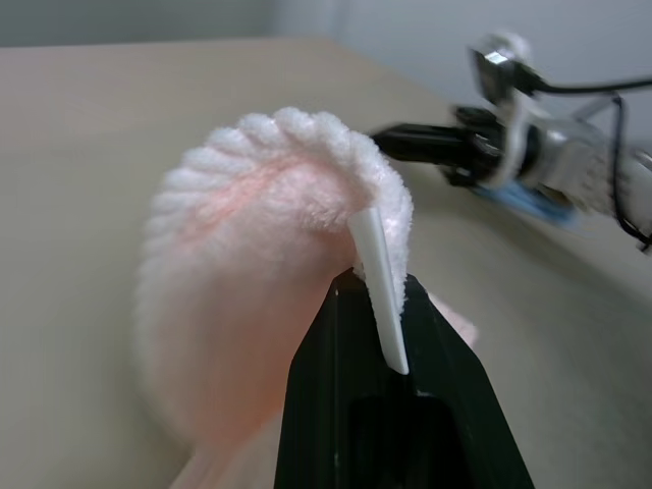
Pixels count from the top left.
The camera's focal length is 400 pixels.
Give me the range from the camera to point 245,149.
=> 0.101 m.
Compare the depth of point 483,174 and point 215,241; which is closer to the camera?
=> Point 215,241.
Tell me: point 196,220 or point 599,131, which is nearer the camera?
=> Point 196,220.
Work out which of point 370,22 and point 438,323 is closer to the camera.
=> Point 438,323.
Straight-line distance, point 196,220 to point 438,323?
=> 0.071 m.
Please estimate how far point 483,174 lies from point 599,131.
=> 0.097 m.
